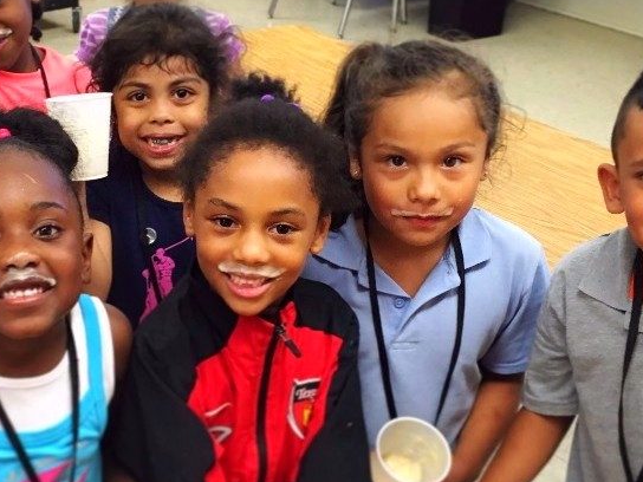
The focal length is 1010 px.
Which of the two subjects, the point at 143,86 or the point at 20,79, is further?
the point at 20,79

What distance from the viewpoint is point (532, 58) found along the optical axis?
586 centimetres

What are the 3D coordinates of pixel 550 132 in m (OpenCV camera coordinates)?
(0.64, -0.30, 2.91)

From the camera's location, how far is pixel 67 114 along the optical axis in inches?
59.1

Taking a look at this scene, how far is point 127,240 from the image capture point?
167 centimetres

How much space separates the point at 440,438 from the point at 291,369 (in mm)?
193

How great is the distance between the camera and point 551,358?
140cm

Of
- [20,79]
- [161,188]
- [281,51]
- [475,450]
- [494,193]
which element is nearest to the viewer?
[475,450]

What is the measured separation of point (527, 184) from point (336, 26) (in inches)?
154

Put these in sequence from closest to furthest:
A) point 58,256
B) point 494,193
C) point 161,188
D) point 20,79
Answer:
point 58,256 → point 161,188 → point 20,79 → point 494,193

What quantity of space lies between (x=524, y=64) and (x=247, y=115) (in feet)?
15.3

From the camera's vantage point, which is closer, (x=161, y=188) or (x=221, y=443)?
(x=221, y=443)

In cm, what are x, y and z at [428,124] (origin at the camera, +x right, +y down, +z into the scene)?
(14, -16, 141)

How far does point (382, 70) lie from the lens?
151 centimetres

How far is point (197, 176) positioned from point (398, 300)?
35 cm

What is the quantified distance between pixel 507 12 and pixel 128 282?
550 centimetres

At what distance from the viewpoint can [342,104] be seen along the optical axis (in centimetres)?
164

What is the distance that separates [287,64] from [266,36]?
0.32m

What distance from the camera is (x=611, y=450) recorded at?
4.52 feet

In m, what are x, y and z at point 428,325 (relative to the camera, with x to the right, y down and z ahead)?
(0.15, 0.12, 1.46)

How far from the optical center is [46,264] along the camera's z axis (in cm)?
107

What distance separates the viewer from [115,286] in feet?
5.35
